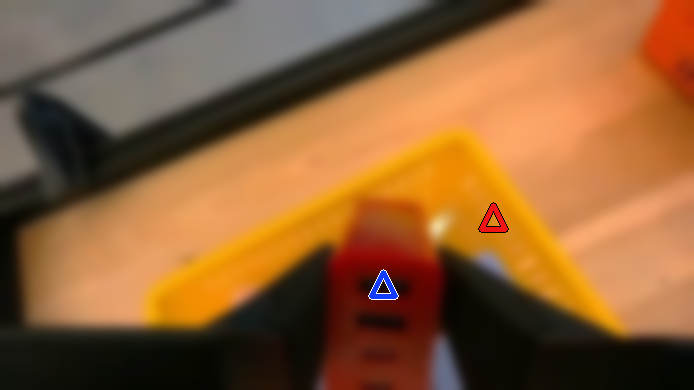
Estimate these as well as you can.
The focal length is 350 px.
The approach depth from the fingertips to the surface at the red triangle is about 1.9 inches.
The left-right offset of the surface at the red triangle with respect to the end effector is 2.1 inches right.
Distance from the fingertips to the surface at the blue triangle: 1.3 inches.
